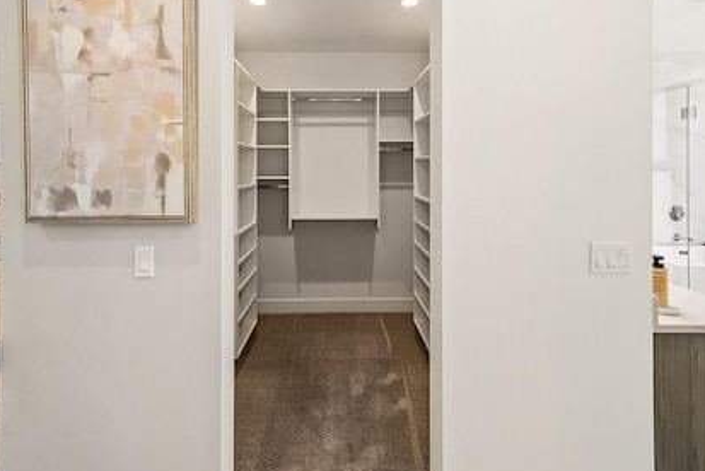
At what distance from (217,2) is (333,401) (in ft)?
7.58

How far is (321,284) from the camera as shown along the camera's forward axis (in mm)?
4630

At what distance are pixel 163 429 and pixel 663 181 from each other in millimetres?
4667

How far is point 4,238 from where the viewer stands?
1.56 m

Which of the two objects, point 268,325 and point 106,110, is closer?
point 106,110

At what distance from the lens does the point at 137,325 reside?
5.28 feet

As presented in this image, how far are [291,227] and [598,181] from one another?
3214mm

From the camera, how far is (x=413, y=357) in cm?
354

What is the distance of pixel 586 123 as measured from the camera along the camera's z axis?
1589mm

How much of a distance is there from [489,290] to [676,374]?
0.80m

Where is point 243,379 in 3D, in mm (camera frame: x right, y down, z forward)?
(-757, 984, 3186)

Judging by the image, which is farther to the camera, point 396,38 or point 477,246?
point 396,38

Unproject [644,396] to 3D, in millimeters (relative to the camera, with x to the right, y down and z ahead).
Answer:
(1033, 566, 1663)

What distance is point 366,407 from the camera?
2815mm

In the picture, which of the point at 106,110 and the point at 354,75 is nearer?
the point at 106,110

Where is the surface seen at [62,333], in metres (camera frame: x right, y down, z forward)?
(-1.02, 0.34, 1.59)

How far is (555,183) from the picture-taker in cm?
161

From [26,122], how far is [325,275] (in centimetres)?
334

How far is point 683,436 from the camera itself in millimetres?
1756

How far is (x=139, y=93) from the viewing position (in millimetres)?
1507

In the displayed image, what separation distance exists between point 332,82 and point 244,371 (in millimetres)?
2743
